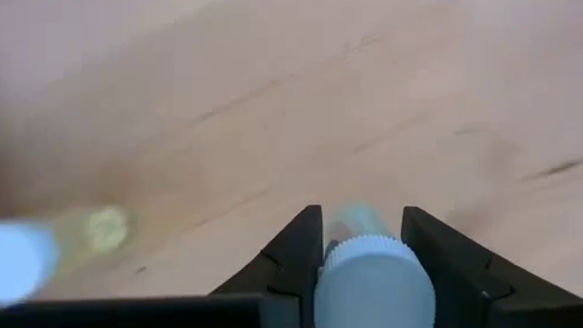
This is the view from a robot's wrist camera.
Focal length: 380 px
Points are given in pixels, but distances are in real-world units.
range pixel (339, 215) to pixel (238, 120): 2.6 inches
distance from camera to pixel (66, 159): 7.7 inches
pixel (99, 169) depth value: 7.7 inches
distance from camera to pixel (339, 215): 7.1 inches
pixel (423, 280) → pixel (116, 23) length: 7.3 inches
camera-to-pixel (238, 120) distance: 7.3 inches
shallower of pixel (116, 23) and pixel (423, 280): pixel (423, 280)
